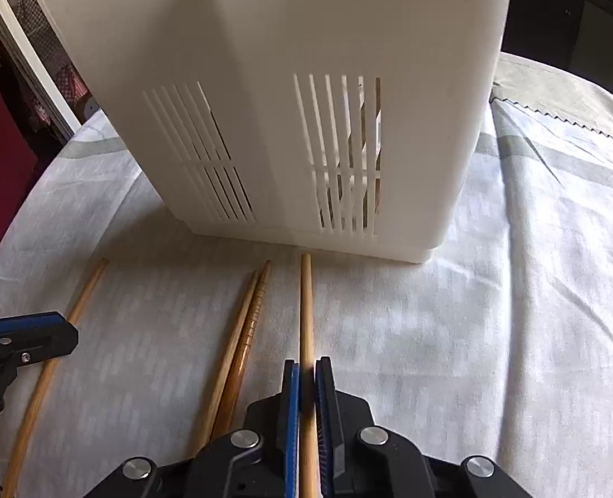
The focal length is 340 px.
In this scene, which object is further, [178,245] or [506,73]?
[506,73]

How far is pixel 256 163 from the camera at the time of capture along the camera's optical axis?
0.120 metres

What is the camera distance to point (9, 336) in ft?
0.373

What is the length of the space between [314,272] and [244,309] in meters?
0.036

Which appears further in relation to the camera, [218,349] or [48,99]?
[48,99]

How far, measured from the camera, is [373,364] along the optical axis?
133 mm

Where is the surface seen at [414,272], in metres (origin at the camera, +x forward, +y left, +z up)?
(0.154, -0.050, -0.010)

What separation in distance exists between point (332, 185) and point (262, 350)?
0.075 metres

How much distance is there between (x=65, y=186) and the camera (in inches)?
9.62

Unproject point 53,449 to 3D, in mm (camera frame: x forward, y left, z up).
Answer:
(123, 138, -104)

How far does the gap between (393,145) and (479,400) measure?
4.09 inches

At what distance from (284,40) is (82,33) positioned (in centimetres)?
6.7

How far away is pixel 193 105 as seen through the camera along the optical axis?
0.331ft

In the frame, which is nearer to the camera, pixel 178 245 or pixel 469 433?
pixel 469 433

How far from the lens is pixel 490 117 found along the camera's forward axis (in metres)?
0.214

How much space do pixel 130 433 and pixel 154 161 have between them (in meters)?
0.124

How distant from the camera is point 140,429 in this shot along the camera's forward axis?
0.128 m

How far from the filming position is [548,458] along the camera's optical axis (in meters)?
0.096

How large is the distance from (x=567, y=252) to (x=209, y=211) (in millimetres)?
188

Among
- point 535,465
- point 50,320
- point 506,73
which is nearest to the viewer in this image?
point 535,465

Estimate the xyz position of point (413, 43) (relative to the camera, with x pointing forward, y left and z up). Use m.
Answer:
(0.068, -0.025, 0.049)

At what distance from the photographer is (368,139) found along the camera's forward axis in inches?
3.90

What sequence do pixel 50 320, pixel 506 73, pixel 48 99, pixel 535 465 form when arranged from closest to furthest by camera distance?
pixel 535 465 → pixel 50 320 → pixel 506 73 → pixel 48 99
